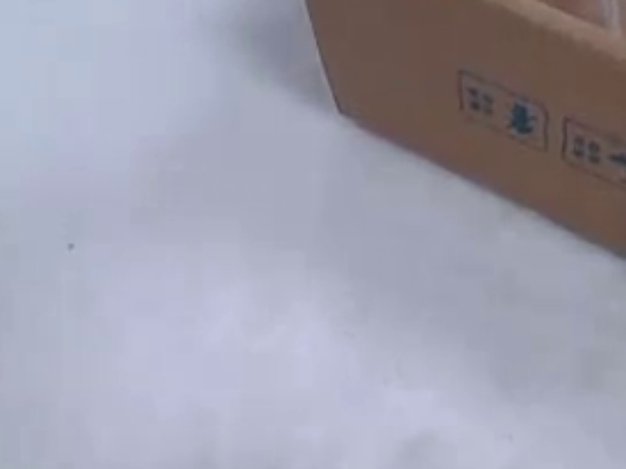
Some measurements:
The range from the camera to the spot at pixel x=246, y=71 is 23 centimetres.
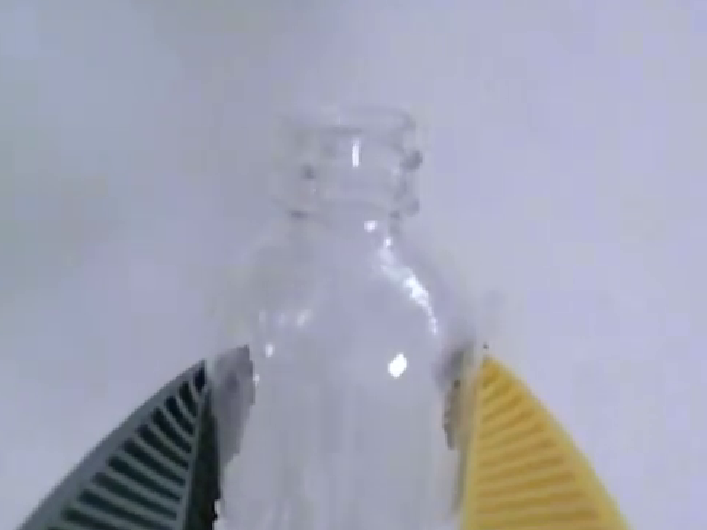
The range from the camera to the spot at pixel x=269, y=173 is 24 centimetres.
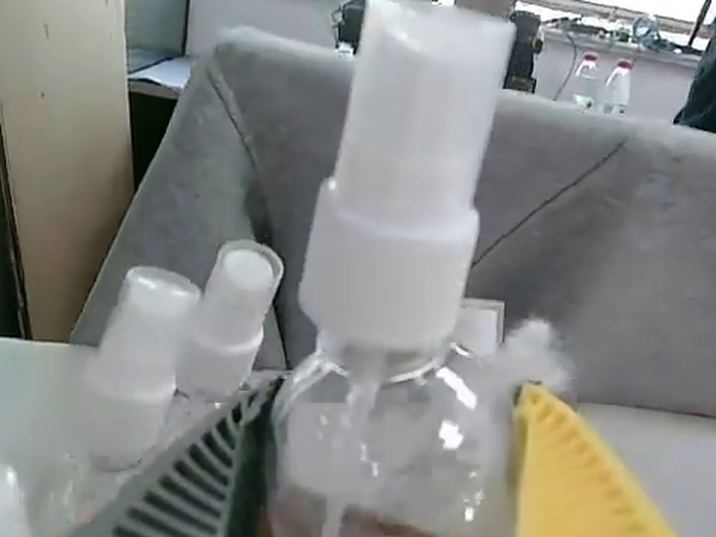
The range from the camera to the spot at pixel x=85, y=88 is 135 centimetres.
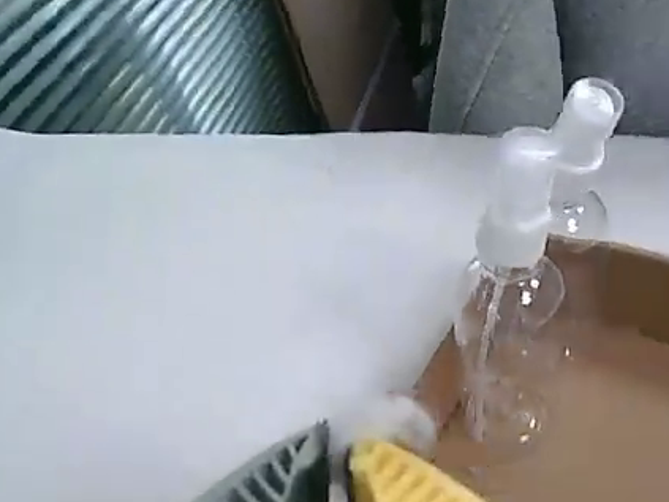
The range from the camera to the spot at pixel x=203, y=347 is 38 centimetres.
